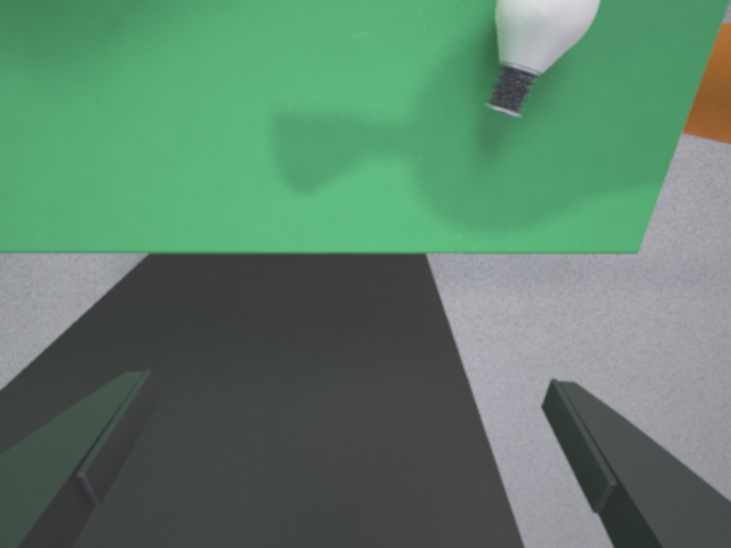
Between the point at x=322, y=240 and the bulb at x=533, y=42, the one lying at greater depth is the point at x=322, y=240.
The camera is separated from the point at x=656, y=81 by 0.144 m.
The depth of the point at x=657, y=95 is 0.146 m.
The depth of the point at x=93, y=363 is 0.520 m.
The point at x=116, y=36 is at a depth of 0.135 m.
